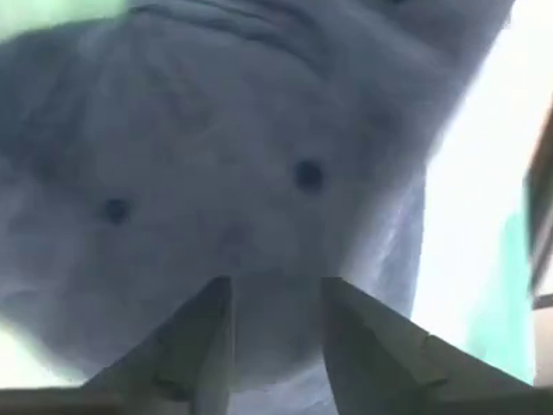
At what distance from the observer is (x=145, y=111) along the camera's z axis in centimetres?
13.0

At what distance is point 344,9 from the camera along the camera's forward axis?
122 mm

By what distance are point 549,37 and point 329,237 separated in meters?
0.171

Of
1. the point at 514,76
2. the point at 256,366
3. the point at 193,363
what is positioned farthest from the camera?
the point at 514,76

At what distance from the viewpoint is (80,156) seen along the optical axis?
133 millimetres

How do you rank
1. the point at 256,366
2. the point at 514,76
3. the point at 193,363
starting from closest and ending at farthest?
the point at 193,363 → the point at 256,366 → the point at 514,76

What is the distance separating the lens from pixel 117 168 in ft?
0.436

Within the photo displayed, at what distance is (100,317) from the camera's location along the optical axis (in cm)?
13.4

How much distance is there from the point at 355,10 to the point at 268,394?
10.5 cm

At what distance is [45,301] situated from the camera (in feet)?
0.442

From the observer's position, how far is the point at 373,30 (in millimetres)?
122

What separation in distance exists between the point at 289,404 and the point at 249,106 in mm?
83

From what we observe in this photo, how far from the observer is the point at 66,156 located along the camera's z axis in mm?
133

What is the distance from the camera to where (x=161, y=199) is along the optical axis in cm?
13.3

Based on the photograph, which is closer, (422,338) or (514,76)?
(422,338)

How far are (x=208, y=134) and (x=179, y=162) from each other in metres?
0.012

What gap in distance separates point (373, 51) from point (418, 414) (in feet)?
0.300

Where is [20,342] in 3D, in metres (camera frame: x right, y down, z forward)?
(-0.103, 0.055, 0.174)

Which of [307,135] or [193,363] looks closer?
[193,363]

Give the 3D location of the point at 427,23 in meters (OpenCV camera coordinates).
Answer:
(0.039, -0.048, 0.123)

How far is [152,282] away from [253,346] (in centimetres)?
3.6

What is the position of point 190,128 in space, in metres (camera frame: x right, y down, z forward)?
(-0.025, -0.022, 0.129)

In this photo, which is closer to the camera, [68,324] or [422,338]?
[422,338]
